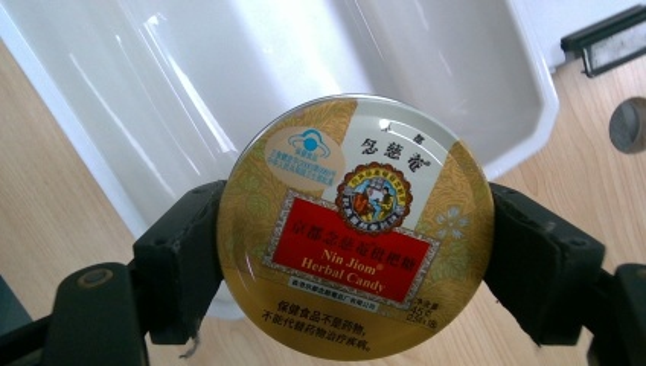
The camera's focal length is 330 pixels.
Depth reading at the surface at <540, 266> (cm)?
7.0

Where along the depth axis is the round candy tin at <355, 226>, counting from the camera (cm)?
8.0

Let me know the depth of the surface at <67, 263>. Use cm.
24.4

Looking at this photo, what's the depth of the surface at <390, 113> (cm)?
7.5

What's the range from the camera to the surface at <463, 163> (cm)?
7.8

closest to cam between the surface at <79, 197> and the surface at <543, 267>?
surface at <543, 267>

How far are the round candy tin at <355, 226> and the surface at <389, 29> from each other (cm)?
21.3

camera to the surface at <389, 29> distance pls
Use cm.
24.8

